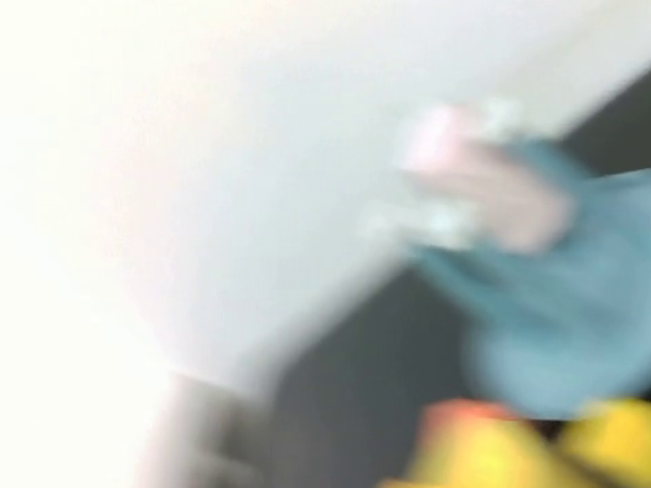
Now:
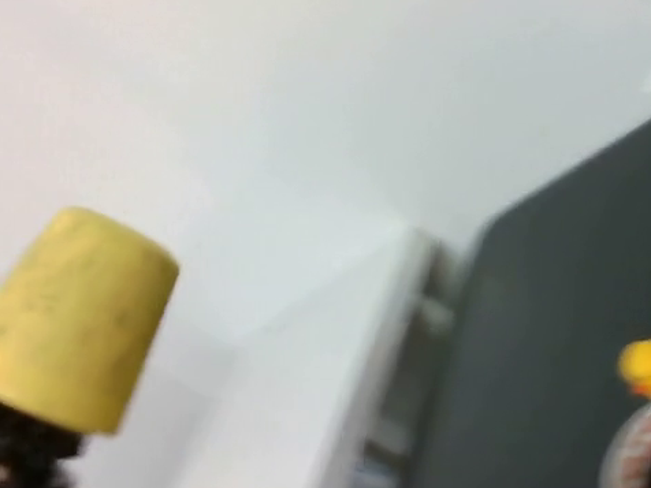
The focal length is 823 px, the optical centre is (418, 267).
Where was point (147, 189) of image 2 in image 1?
out of view
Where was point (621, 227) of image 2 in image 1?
[381, 363]
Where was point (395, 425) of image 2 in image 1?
out of view
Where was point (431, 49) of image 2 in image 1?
[181, 202]
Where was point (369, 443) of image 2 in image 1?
out of view
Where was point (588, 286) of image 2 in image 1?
[355, 425]
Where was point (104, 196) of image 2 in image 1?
out of view
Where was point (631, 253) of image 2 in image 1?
[391, 389]
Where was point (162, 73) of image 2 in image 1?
out of view
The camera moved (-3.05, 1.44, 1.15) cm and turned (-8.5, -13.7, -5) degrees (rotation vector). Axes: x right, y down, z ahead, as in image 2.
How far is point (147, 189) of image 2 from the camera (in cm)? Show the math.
Same point in image 1: out of view, so can't triangulate
Depth ~ 97.3 cm
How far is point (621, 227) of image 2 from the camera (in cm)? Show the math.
Same point in image 1: (381, 363)
Lens distortion: small
With the camera's turn undone = (381, 363) rotated by (8.5, 13.7, 5) degrees = (577, 246)
Disparity in x = 577 - 621 = -44 px
Pixels from centre = 577 - 418 = 159 px
Depth = (focal length * move right - pixels from centre * move ahead) / disparity = (823 * (-3.05) - 159 * 1.15) / (-44) = (-2510.15 - 182.85) / (-44) = -2693 / (-44) = 61.2 cm
